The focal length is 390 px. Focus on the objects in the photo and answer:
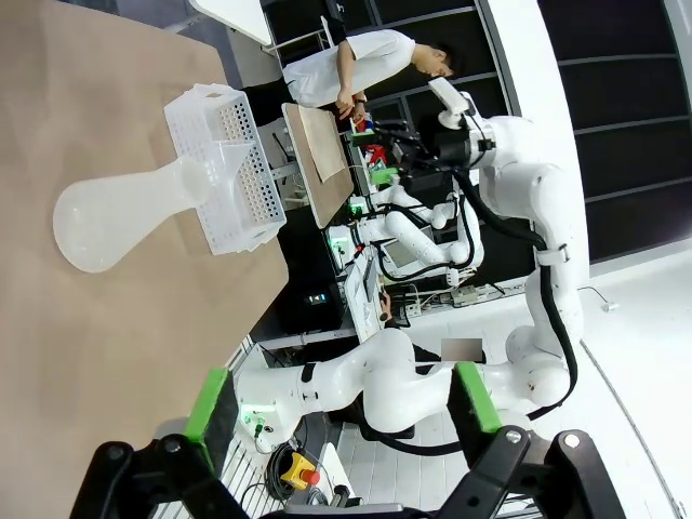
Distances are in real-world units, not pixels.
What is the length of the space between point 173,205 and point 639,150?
5.208 metres

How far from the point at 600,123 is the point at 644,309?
2186 millimetres

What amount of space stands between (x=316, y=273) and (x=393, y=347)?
5.016ft

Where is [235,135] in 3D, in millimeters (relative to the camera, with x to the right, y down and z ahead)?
(-227, -270, 755)

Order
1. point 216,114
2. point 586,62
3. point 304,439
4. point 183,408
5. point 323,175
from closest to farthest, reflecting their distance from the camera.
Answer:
point 183,408
point 216,114
point 304,439
point 323,175
point 586,62

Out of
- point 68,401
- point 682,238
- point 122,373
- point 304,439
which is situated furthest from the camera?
point 682,238

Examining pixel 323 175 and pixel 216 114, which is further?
pixel 323 175

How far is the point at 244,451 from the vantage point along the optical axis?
0.800 meters

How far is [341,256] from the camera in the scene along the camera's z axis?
197.9cm

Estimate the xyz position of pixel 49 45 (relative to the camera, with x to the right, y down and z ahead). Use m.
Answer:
(-0.358, -0.267, 0.317)

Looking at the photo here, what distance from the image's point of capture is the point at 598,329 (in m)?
3.431

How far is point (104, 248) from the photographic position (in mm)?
349

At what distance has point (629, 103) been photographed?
3.481m

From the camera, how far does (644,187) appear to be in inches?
149.91

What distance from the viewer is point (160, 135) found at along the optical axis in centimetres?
54.3

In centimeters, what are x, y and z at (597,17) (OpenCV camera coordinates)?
(293.2, -289.1, 318.2)

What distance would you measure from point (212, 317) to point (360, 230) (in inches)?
55.07

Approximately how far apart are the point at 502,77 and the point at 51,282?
15.249 feet

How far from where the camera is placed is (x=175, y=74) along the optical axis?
61.0cm

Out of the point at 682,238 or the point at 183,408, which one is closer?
the point at 183,408

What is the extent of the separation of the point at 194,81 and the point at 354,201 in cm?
203.0

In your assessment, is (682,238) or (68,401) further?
(682,238)

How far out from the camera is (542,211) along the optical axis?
1.810 feet
